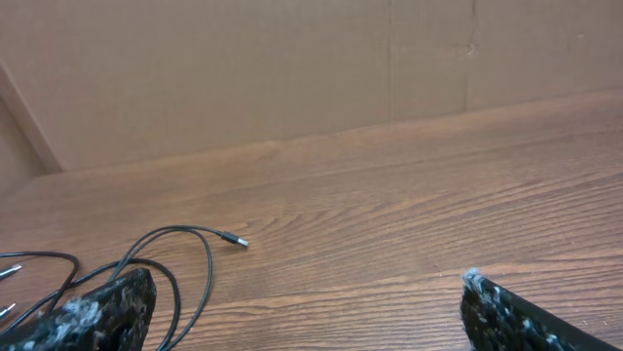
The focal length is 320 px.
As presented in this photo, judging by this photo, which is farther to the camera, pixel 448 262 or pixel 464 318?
pixel 448 262

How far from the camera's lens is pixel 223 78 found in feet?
1.860

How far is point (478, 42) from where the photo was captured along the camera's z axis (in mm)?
556

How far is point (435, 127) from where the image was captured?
1.866 feet

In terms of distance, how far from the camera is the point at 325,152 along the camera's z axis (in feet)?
1.784

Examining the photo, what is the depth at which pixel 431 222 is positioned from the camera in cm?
35.5

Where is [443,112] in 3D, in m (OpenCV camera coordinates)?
(0.256, -0.124, 0.617)

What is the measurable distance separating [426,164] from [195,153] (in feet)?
1.412

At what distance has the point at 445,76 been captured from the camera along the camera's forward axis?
0.583m

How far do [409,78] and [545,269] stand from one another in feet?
1.315

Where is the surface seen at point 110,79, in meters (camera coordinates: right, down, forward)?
(-0.360, -0.172, 0.559)

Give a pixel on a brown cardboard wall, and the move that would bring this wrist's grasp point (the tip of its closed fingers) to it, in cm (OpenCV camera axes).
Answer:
(293, 68), offset (-3.3, -22.5, 46.9)

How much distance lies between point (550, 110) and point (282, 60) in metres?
0.485

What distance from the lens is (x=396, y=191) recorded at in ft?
1.368

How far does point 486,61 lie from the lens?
0.574m

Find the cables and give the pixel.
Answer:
(186, 263)

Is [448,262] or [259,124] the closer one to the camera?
[448,262]

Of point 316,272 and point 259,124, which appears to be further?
point 259,124

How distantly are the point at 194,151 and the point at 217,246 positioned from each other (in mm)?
315
